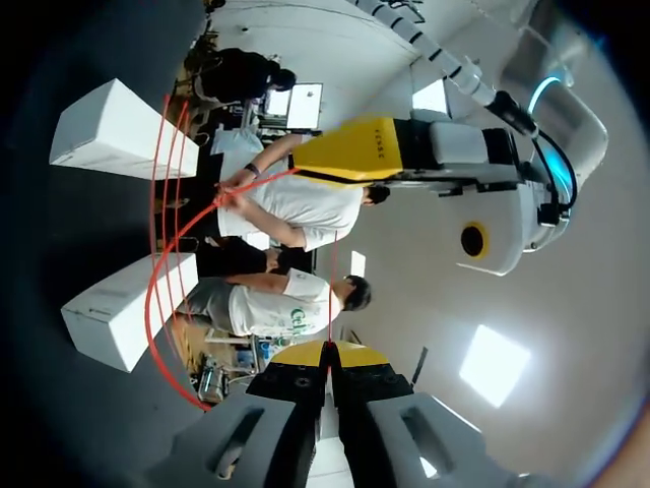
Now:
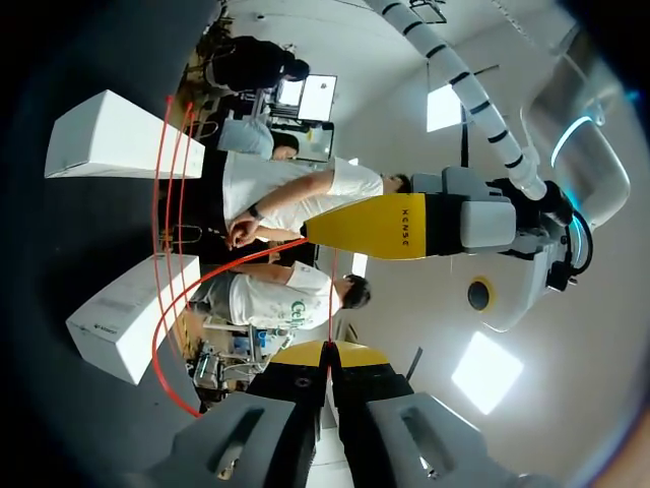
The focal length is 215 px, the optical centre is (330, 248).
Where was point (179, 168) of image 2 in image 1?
[175, 163]
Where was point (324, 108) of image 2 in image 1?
[312, 117]
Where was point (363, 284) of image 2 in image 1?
[363, 287]
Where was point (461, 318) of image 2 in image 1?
[463, 312]
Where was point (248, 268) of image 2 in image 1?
[245, 279]
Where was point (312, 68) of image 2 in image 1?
[298, 77]
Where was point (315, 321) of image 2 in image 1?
[316, 327]
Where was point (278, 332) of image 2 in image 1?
[281, 342]
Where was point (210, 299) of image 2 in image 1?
[210, 311]
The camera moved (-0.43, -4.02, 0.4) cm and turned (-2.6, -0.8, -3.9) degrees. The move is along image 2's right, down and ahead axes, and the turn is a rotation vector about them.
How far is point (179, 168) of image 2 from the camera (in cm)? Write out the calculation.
Match in image 1: (175, 163)
Lens distortion: too large to triangulate
Depth by eye ≈ 23.6 cm
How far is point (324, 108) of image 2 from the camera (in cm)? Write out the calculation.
Match in image 1: (312, 117)
Lens distortion: too large to triangulate
Depth by eye ≈ 200.1 cm
